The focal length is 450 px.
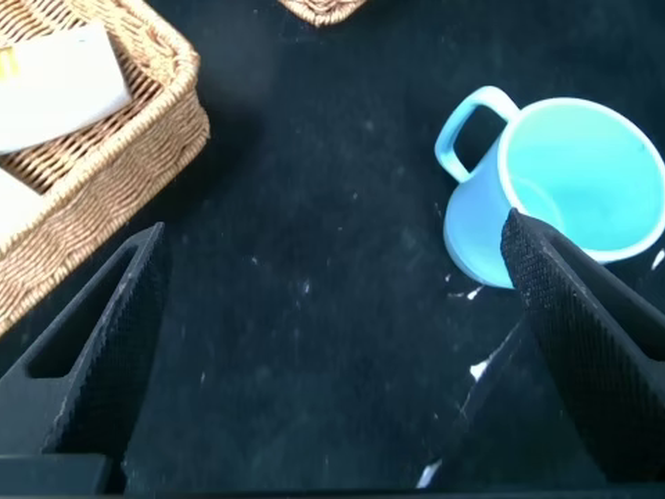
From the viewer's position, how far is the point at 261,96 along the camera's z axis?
12.01 inches

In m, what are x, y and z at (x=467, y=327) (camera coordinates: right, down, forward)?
(0.081, 0.047, 0.277)

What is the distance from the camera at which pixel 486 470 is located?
255mm

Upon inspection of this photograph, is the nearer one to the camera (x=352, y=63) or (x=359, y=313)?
(x=359, y=313)

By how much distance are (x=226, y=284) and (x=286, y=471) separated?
0.358 ft

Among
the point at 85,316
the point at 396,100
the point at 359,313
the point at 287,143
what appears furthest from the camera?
the point at 396,100

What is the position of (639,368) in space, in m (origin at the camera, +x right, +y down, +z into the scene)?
(0.050, 0.019, 0.077)

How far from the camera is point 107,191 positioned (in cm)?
23.6

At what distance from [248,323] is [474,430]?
0.468 ft

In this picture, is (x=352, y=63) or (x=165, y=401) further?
(x=352, y=63)

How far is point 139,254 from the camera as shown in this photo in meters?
0.100

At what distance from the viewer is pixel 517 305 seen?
286 millimetres

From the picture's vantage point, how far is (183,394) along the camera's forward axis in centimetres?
24.4

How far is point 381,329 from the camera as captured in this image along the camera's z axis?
0.886ft

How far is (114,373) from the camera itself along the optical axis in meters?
0.082

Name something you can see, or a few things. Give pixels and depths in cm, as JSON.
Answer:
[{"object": "teal mug", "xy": [586, 167], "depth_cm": 24.0}]

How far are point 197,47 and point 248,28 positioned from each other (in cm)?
4.0

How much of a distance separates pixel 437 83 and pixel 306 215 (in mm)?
141
